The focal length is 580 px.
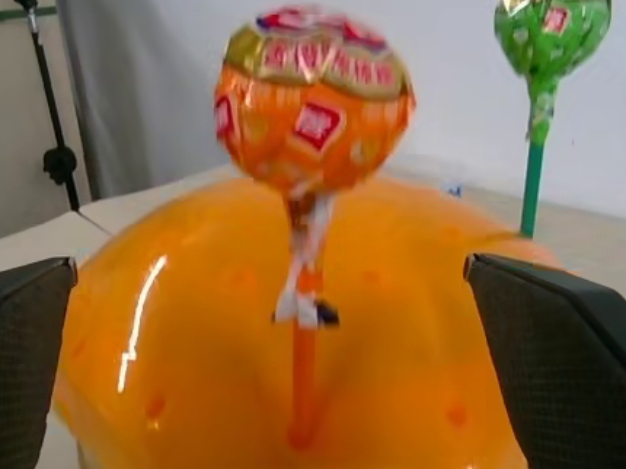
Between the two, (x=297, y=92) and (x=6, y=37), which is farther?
(x=6, y=37)

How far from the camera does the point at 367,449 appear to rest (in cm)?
10.9

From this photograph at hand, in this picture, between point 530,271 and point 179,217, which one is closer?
point 530,271

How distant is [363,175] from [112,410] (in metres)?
0.07

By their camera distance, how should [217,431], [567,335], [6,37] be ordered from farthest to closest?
1. [6,37]
2. [217,431]
3. [567,335]

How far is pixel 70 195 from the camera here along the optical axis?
1.02 m

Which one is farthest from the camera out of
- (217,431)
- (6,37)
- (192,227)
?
(6,37)

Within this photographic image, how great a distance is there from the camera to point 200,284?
13.9cm

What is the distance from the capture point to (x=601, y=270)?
517mm

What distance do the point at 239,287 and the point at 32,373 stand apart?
6.3cm

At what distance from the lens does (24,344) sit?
0.07 meters

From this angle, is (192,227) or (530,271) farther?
(192,227)

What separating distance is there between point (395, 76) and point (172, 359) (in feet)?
0.25

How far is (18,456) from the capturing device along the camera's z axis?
0.07 m

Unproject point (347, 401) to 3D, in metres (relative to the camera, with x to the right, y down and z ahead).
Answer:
(0.006, 0.032, 0.111)

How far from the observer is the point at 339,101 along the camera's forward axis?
0.09 metres

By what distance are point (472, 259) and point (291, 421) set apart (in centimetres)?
4.5

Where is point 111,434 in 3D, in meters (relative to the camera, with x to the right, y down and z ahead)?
(-0.044, 0.043, 0.119)

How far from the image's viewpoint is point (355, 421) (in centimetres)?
10.9

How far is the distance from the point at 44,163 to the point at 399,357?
100.5 cm

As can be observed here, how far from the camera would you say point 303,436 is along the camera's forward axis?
10.8 cm

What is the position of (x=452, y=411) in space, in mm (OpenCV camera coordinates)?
(26, 34, 112)

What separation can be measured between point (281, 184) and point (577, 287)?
0.04 m
